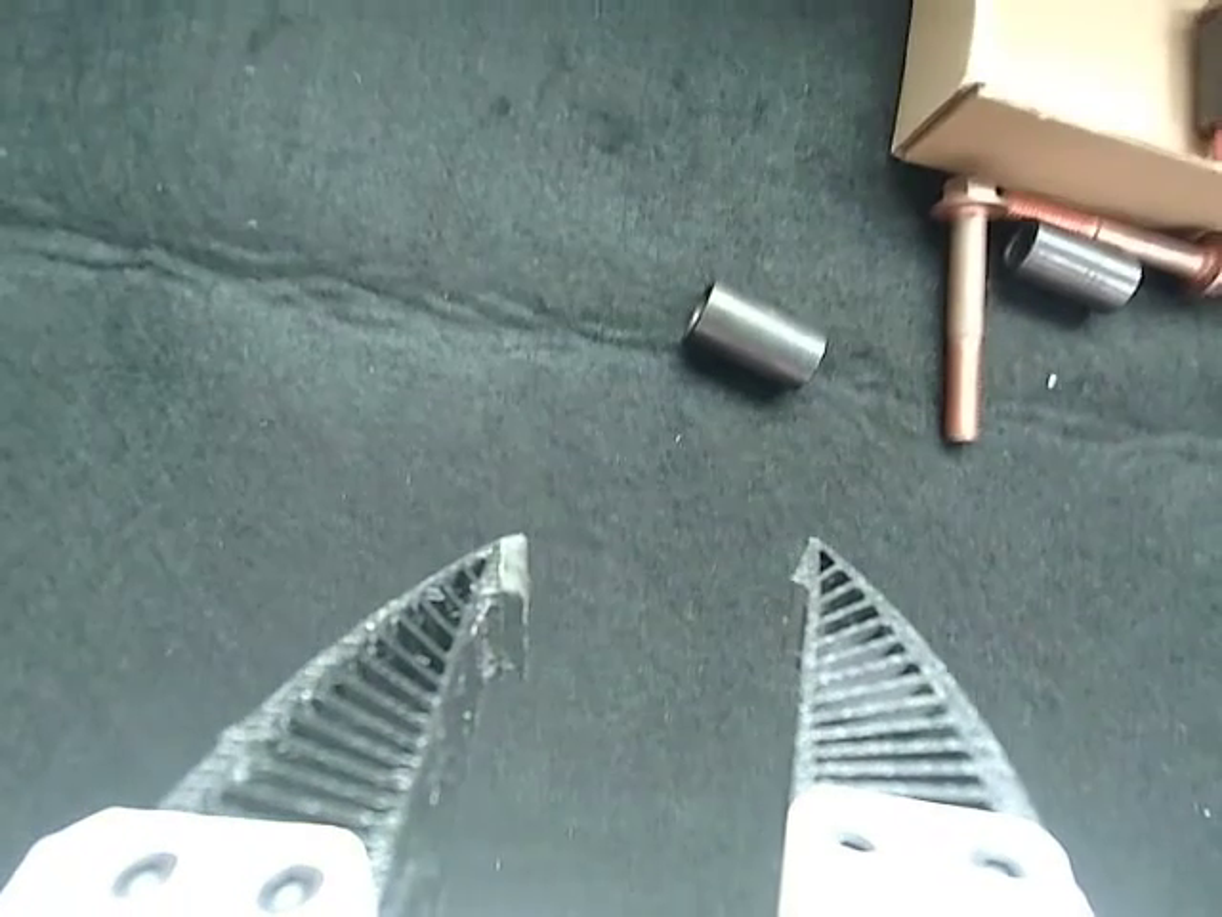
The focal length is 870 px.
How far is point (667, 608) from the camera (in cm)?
22.3
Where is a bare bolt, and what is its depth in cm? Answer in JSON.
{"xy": [965, 298], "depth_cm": 24.0}
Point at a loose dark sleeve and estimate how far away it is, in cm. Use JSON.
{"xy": [755, 333], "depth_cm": 22.1}
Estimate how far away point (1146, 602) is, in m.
0.238
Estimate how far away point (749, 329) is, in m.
0.221
